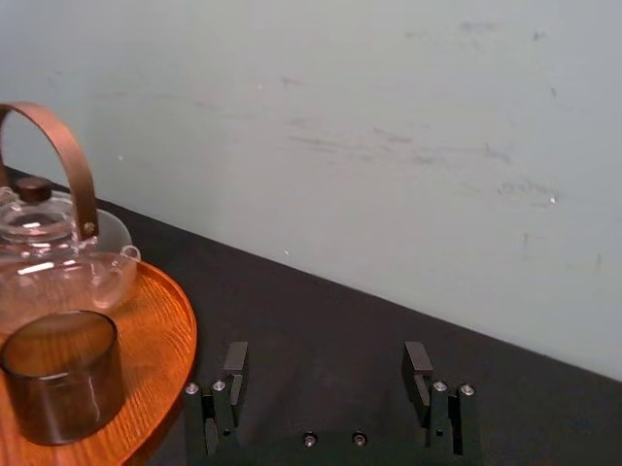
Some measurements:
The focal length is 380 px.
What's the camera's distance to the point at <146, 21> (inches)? approximately 18 inches
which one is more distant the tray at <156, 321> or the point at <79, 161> the tray at <156, 321>
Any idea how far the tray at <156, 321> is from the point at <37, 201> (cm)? approximately 15 centimetres
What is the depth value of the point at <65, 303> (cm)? approximately 31 centimetres
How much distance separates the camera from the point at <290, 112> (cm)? approximately 42 centimetres
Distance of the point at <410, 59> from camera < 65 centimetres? yes
